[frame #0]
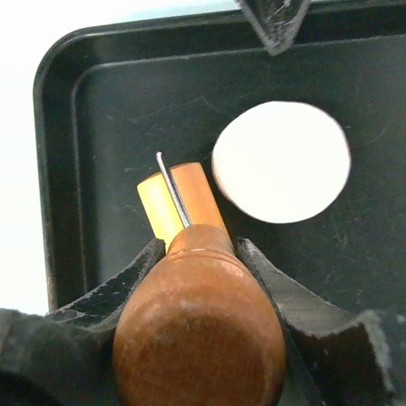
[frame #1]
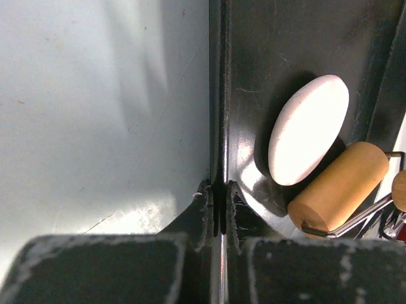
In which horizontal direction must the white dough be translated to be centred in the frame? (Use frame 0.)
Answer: left
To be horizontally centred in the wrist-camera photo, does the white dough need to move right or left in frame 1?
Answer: left
